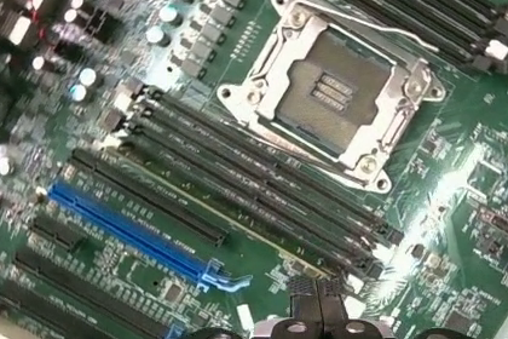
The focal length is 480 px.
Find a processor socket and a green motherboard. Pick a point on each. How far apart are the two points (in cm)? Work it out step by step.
Processor socket: pixel (332, 93), depth ≈ 24.9 cm
Green motherboard: pixel (488, 185), depth ≈ 25.4 cm
Difference in the image plane ≈ 9.7 cm
Depth difference = 25.4 − 24.9 = 0.5 cm
Total distance = √(difference in the image plane² + depth difference²) = √(9.7² + 0.5²) = 9.7 cm
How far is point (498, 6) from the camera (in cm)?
24.3
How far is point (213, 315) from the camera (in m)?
0.257
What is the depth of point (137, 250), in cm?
25.4
